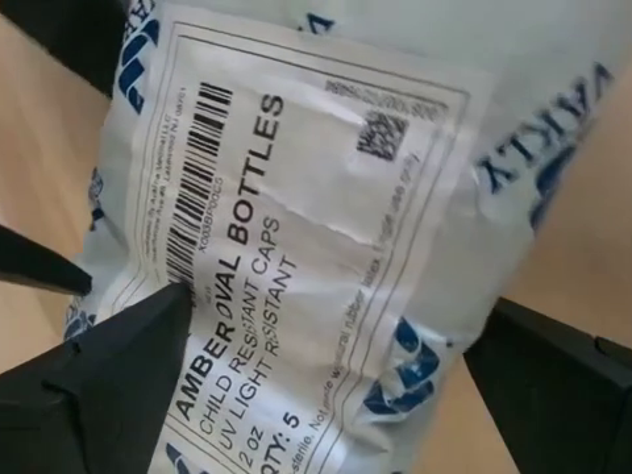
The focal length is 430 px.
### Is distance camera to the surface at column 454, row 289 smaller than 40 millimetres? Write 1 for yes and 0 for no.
0

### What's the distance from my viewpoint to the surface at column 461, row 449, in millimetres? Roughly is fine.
114

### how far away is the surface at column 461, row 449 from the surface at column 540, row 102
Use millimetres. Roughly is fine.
89

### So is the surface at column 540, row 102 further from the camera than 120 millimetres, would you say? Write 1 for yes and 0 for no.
0

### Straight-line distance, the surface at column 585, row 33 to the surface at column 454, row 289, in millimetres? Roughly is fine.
45

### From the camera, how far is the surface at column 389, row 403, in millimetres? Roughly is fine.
86

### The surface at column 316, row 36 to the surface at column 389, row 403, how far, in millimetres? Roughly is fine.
72

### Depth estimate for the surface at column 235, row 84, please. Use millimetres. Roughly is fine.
88

